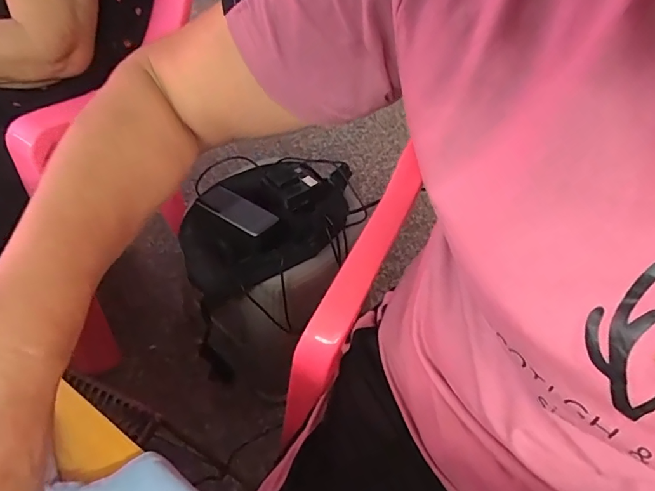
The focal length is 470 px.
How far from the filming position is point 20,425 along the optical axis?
0.632 ft

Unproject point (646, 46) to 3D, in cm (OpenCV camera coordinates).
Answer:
(10.7, -6.7, 16.3)

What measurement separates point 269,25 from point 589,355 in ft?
0.741

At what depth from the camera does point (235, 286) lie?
66.9cm

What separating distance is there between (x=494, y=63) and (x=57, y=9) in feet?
2.105

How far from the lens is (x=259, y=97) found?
0.280m

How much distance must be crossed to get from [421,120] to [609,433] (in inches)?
6.89

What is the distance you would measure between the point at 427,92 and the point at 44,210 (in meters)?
0.208

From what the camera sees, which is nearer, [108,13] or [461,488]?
[461,488]

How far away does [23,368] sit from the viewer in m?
0.200

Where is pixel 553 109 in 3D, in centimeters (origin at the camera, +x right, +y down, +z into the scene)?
(8.8, -5.3, 18.8)

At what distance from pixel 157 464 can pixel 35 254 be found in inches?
5.48

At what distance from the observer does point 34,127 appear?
0.555 meters

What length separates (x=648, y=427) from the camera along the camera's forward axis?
210mm

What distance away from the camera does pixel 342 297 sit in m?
0.413

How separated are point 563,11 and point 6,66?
2.109 feet

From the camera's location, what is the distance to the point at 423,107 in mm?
221

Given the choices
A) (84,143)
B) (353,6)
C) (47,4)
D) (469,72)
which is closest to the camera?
(469,72)

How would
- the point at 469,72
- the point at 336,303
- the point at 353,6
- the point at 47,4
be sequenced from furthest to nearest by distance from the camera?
the point at 47,4 → the point at 336,303 → the point at 353,6 → the point at 469,72

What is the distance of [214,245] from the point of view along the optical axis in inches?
26.97

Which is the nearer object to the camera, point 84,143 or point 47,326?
point 47,326

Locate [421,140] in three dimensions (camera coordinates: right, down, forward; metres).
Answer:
(0.045, -0.051, 0.228)

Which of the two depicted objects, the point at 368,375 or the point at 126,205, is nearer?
the point at 126,205
